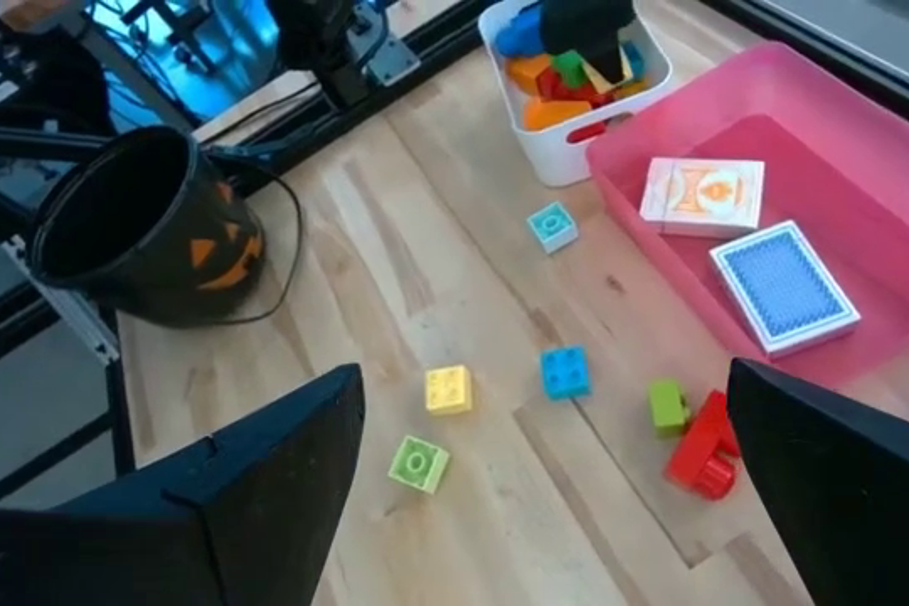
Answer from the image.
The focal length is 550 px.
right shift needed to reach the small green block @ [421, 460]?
no
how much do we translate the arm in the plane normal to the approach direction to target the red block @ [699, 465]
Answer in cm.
Shift 10.8 centimetres to the right and 16.1 centimetres down.
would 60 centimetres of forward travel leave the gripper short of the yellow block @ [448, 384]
no
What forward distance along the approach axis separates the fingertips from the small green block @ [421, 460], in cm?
Close to 24.0 centimetres.
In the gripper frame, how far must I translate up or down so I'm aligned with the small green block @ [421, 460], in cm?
A correction of 19.7 centimetres down.
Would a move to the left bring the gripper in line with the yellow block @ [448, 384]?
yes
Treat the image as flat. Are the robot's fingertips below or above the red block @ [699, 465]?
The robot's fingertips appear above the red block @ [699, 465] in the image.
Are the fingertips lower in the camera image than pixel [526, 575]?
No.
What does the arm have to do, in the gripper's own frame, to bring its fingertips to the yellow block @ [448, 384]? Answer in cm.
The TCP reaches the yellow block @ [448, 384] after a tool-frame translation of 5.7 centimetres to the left, 15.8 centimetres down and 28.3 centimetres forward.
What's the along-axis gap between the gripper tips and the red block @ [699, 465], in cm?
I'd say 18.6 centimetres.
